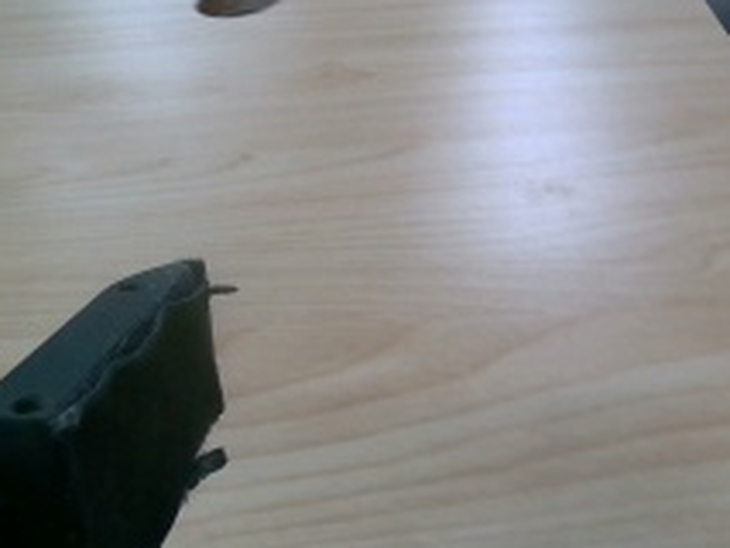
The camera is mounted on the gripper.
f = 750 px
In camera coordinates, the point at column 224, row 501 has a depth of 18.9 cm.
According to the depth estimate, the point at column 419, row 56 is 35.1 cm from the camera.
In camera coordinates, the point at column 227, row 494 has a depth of 19.0 cm.
